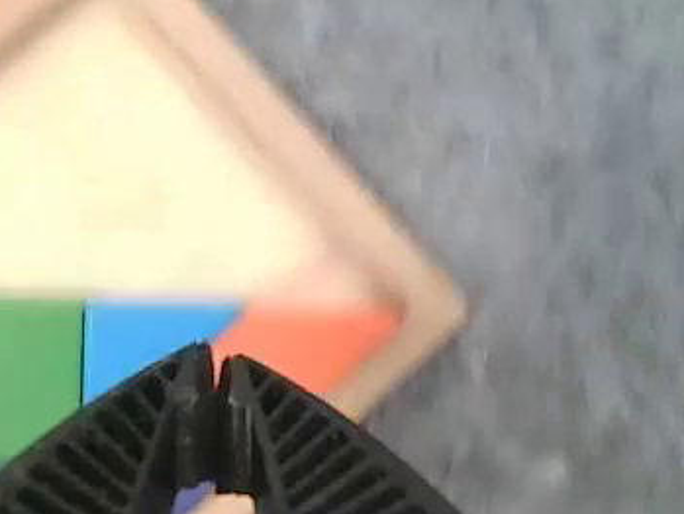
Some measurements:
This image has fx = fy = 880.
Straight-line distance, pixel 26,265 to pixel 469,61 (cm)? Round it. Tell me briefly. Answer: Approximately 11 centimetres.
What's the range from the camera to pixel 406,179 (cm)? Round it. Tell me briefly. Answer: It's roughly 21 centimetres from the lens.
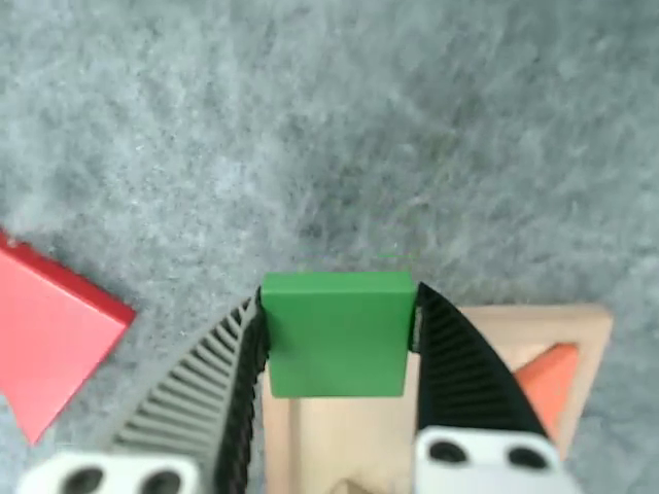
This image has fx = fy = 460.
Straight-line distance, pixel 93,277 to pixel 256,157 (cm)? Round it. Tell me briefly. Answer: Approximately 7 centimetres.
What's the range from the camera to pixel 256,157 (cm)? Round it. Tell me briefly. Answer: It's roughly 14 centimetres from the lens.
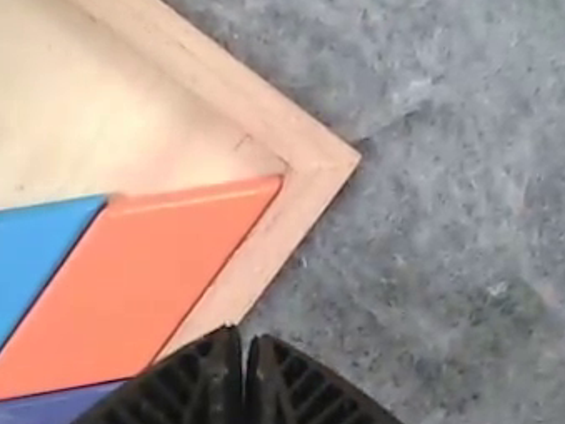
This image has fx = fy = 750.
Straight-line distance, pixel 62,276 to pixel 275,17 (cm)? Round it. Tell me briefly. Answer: Approximately 7 centimetres.
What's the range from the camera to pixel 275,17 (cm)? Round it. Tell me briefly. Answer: It's roughly 15 centimetres from the lens.
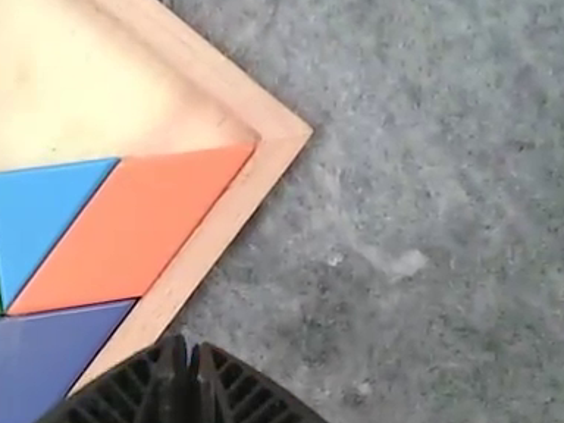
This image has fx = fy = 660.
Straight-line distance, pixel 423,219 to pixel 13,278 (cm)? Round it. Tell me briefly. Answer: Approximately 11 centimetres.
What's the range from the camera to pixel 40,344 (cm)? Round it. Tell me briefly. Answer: It's roughly 17 centimetres from the lens.
